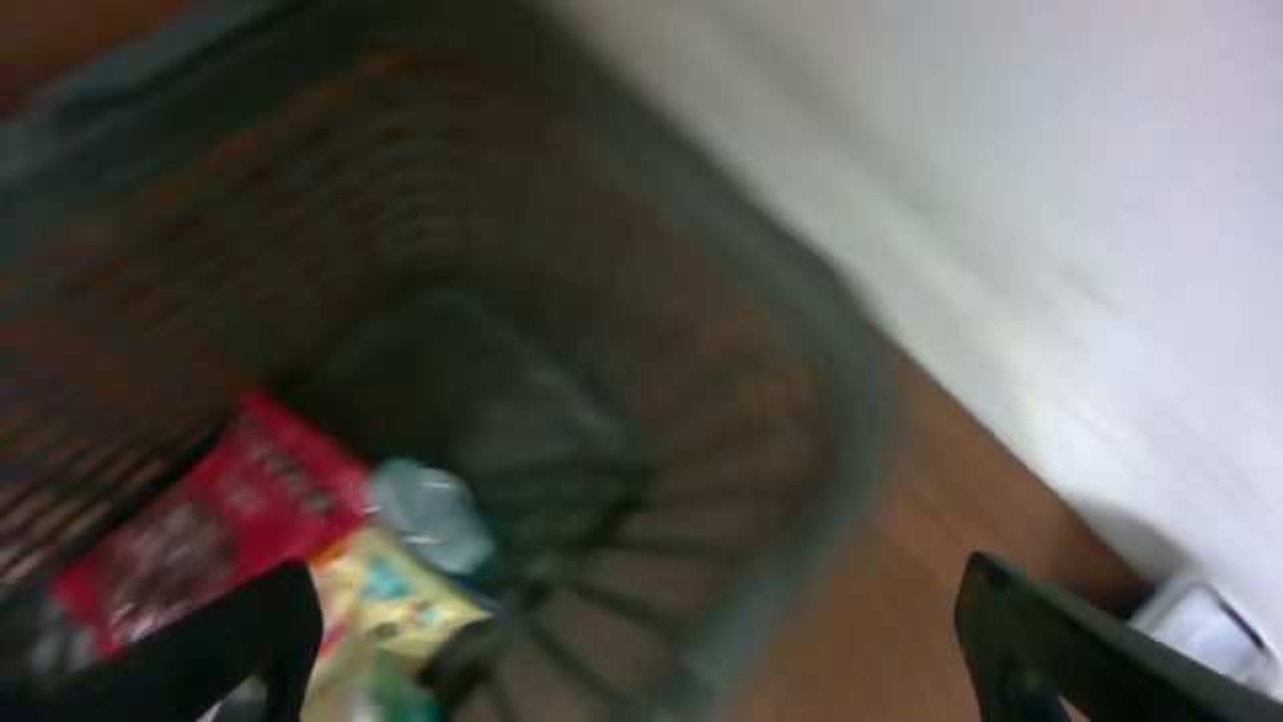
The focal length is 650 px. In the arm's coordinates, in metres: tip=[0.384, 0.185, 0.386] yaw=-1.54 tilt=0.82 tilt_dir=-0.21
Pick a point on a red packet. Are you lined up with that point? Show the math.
Red packet: at (211, 510)
Going straight down, the gripper lands at: (499, 584)
Gap right in the image ~ -0.169 m
Gap up in the image ~ 0.038 m
Image right, in the arm's axes = (cos(yaw), sin(yaw)) = (cos(-1.54), sin(-1.54)) = (0.031, -1.000)
Image up, in the arm's axes = (-sin(yaw), cos(yaw)) = (1.000, 0.031)
Move = gap right * image right + gap up * image up = -0.169 * (0.031, -1.000) + 0.038 * (1.000, 0.031) = (0.033, 0.170) m
New position = tip + move = (0.384, 0.185) + (0.033, 0.170) = (0.417, 0.355) m
Length of the move = sqrt(0.033**2 + 0.170**2) = 0.173 m
Lined up (within 0.02 m)? 0.173 >= 0.02, so no
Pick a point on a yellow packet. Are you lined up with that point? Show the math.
Yellow packet: at (391, 600)
Going straight down, the gripper lands at: (499, 584)
Gap right in the image ~ -0.063 m
Gap up in the image ~ -0.009 m
Image right, in the arm's axes = (cos(yaw), sin(yaw)) = (cos(-1.54), sin(-1.54)) = (0.031, -1.000)
Image up, in the arm's axes = (-sin(yaw), cos(yaw)) = (1.000, 0.031)
Move = gap right * image right + gap up * image up = -0.063 * (0.031, -1.000) + (-0.009) * (1.000, 0.031) = (-0.011, 0.063) m
New position = tip + move = (0.384, 0.185) + (-0.011, 0.063) = (0.373, 0.248) m
Length of the move = sqrt((-0.011)**2 + 0.063**2) = 0.064 m
Lined up (within 0.02 m)? 0.064 >= 0.02, so no
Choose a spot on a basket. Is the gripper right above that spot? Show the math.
Basket: at (804, 382)
Going straight down, the gripper lands at: (499, 584)
Gap right in the image ~ 0.222 m
Gap up in the image ~ 0.154 m
Image right, in the arm's axes = (cos(yaw), sin(yaw)) = (cos(-1.54), sin(-1.54)) = (0.031, -1.000)
Image up, in the arm's axes = (-sin(yaw), cos(yaw)) = (1.000, 0.031)
Move = gap right * image right + gap up * image up = 0.222 * (0.031, -1.000) + 0.154 * (1.000, 0.031) = (0.161, -0.217) m
New position = tip + move = (0.384, 0.185) + (0.161, -0.217) = (0.545, -0.032) m
Length of the move = sqrt(0.161**2 + (-0.217)**2) = 0.270 m
Lined up (within 0.02 m)? 0.270 >= 0.02, so no
